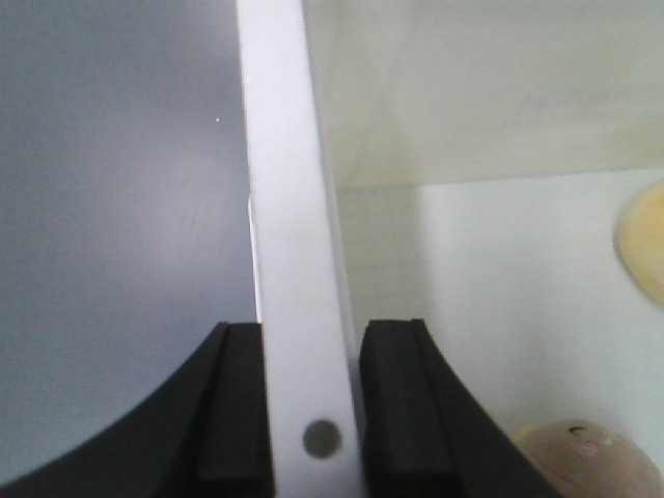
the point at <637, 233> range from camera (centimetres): 35.4
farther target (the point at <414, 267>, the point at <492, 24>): point at <414, 267>
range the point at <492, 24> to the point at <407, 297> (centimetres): 18.4
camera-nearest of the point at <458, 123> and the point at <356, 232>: point at <458, 123>
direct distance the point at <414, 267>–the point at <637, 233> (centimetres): 15.8
